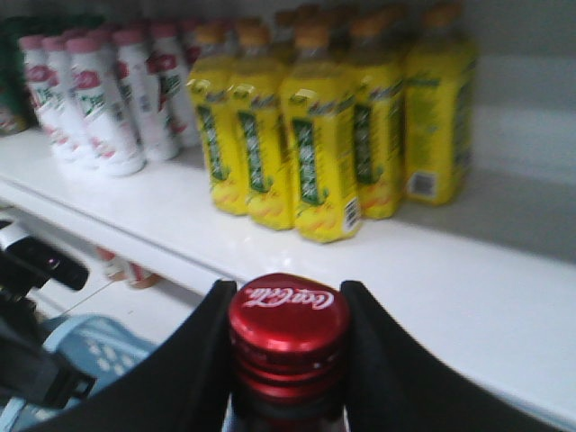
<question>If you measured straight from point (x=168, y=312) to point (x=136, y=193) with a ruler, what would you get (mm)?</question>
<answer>approx. 300 mm</answer>
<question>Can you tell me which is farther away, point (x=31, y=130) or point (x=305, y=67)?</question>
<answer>point (x=31, y=130)</answer>
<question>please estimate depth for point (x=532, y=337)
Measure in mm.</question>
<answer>approx. 353 mm</answer>
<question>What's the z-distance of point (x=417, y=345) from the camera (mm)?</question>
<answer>approx. 86 mm</answer>
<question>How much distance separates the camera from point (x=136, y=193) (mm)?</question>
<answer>approx. 630 mm</answer>
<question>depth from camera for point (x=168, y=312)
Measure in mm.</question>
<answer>approx. 836 mm</answer>
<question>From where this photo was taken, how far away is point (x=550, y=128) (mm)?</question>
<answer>approx. 531 mm</answer>
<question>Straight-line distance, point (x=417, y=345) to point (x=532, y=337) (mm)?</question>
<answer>approx. 325 mm</answer>
